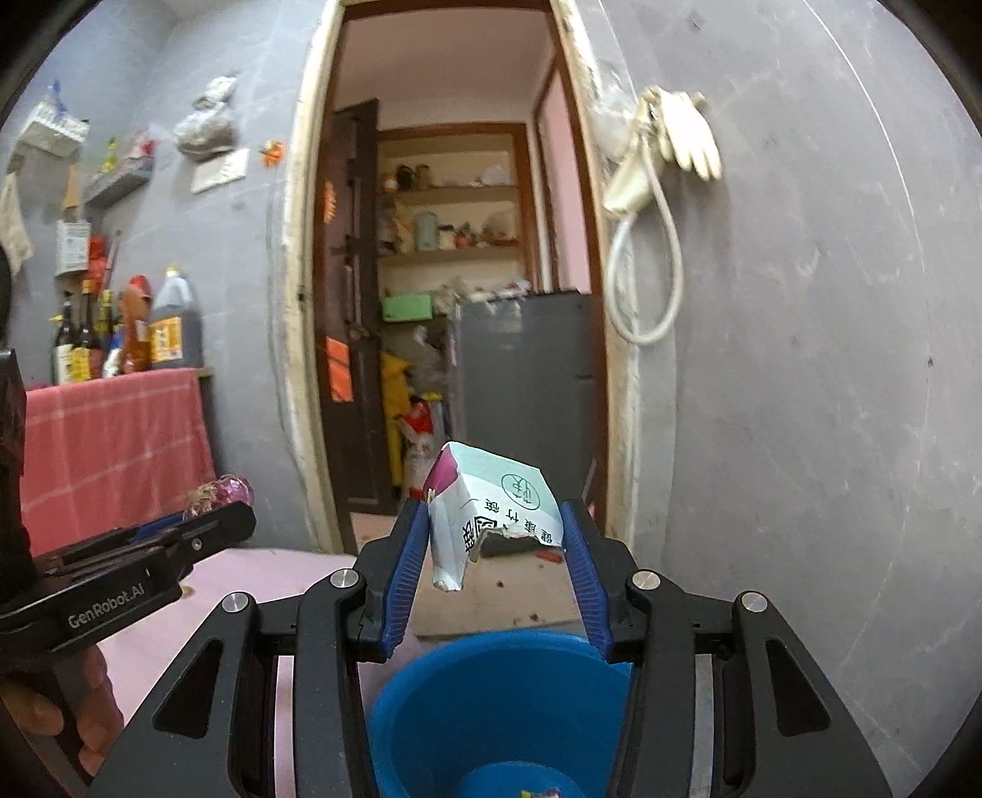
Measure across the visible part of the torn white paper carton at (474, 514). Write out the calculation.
Real span ≈ 4.1 cm
Edge pixels: (429, 518), (558, 507)
Span in the image = sqrt((558 - 429)^2 + (518 - 507)^2) = 129 px
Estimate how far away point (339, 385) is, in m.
1.51
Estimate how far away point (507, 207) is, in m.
1.98
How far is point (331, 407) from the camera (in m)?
0.87
